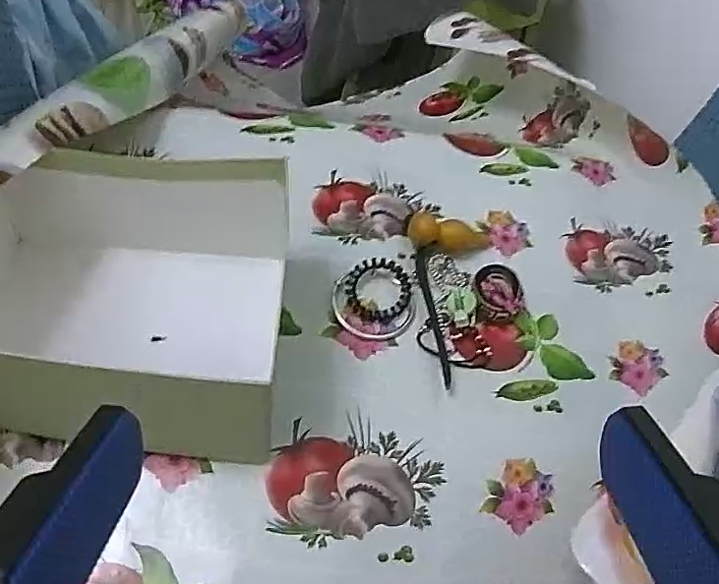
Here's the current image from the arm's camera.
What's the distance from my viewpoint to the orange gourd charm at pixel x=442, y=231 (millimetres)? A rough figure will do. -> 507 millimeters
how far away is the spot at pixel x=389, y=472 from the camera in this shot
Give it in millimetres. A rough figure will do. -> 399 millimeters
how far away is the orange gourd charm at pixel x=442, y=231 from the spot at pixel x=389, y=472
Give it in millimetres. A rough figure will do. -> 210 millimeters
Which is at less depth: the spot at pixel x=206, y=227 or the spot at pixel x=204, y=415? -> the spot at pixel x=204, y=415
